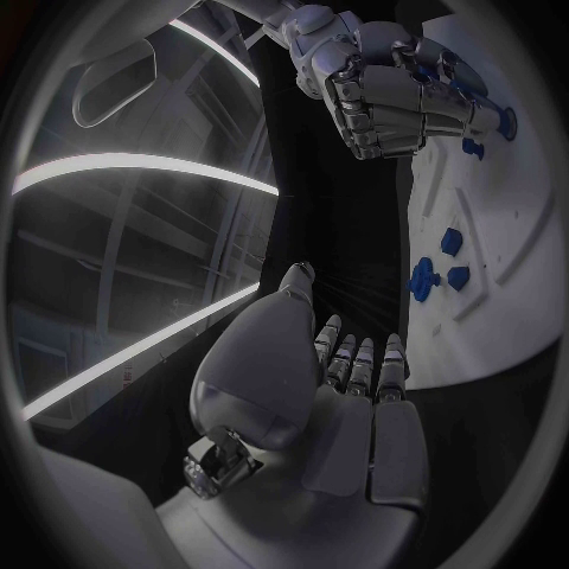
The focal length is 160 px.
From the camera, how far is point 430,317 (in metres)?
0.166

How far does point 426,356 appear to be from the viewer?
160 mm

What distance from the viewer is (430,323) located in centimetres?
16.4
